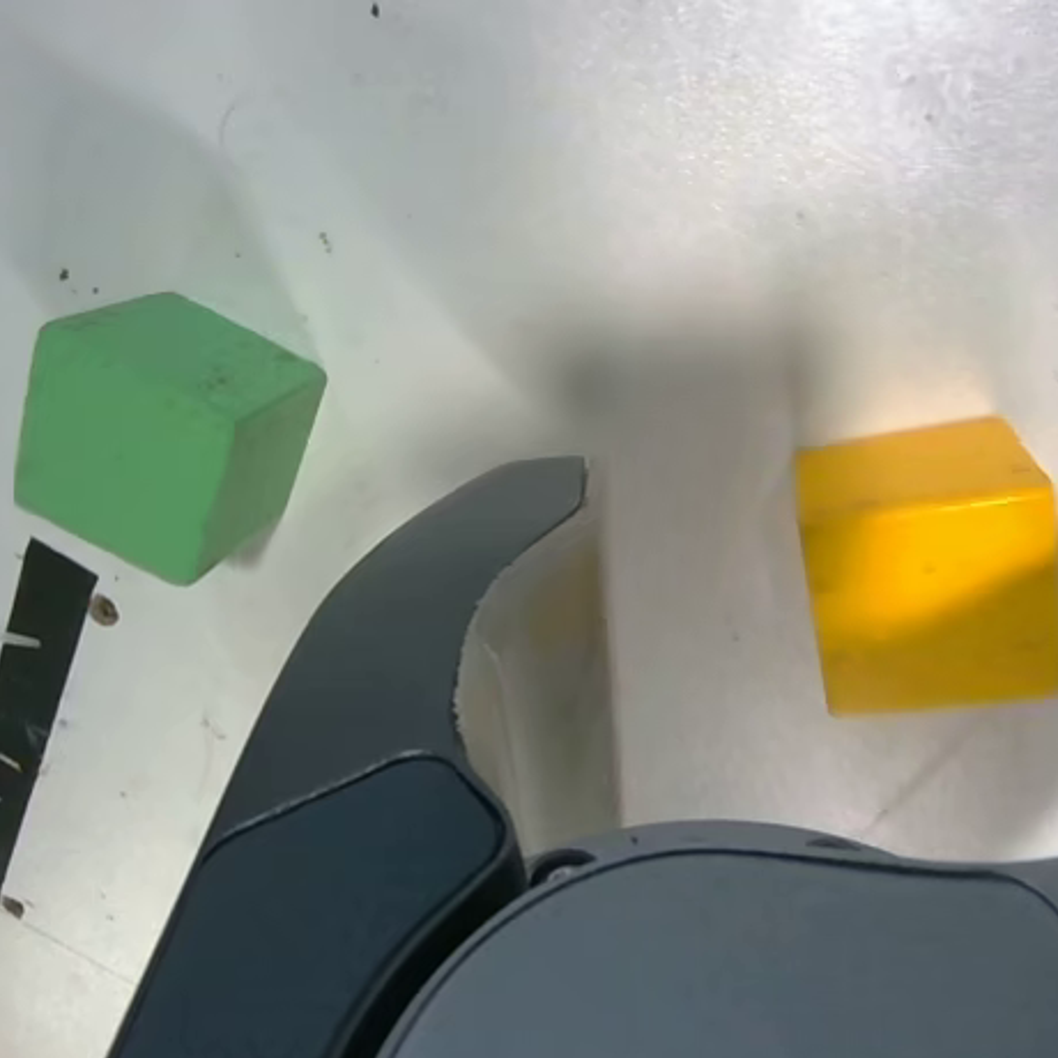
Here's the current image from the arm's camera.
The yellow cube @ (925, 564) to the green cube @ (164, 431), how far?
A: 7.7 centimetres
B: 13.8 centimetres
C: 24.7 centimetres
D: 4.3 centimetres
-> B
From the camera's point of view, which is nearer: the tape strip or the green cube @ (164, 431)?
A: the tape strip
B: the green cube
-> B
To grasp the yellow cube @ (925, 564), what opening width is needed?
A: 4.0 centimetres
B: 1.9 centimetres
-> A
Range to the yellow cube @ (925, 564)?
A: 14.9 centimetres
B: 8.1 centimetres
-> A
